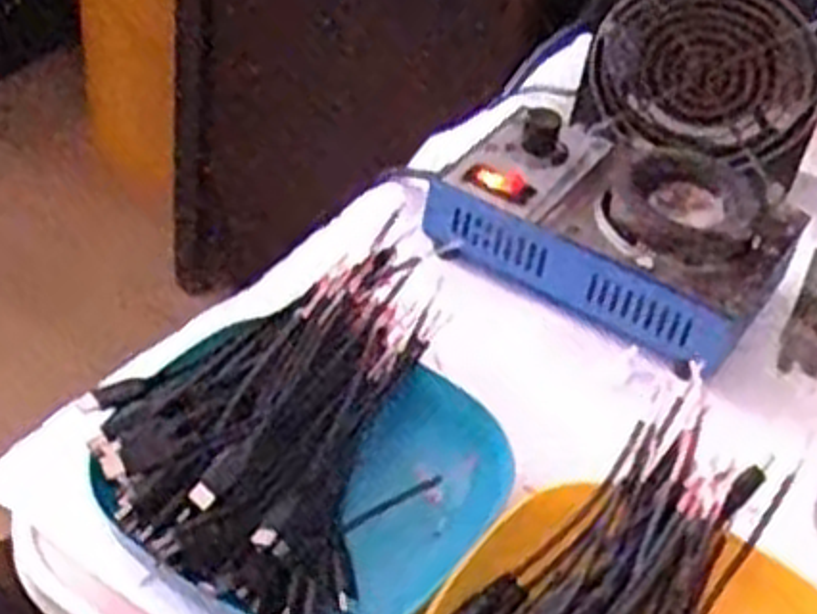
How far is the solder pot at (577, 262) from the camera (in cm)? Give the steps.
Edge pixels: (449, 166), (768, 299)
True size ≈ 16.0 cm
Size in the image = √((768 - 449)² + (299 - 166)²) = 346 px
Focal length ≈ 1320 px
Distance = focal length · true size / size in the image = 1320 · 16.0 / 346 = 61.0 cm
